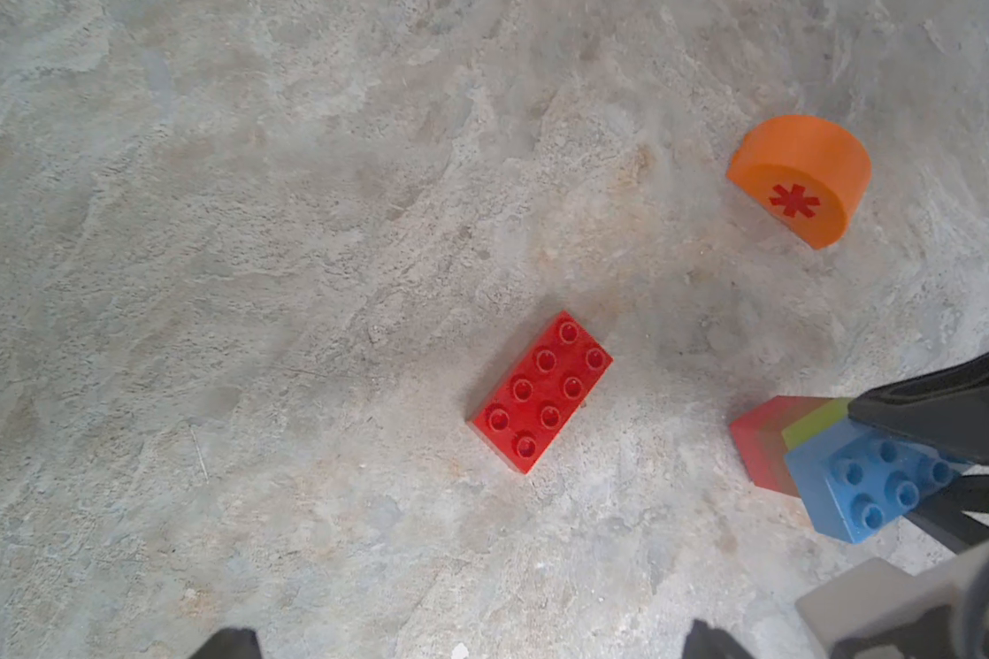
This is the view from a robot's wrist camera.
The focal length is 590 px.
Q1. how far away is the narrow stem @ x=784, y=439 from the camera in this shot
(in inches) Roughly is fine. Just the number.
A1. 10

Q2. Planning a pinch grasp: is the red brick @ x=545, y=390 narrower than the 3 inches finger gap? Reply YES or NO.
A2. YES

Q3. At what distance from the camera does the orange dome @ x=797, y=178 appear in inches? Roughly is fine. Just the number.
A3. 11

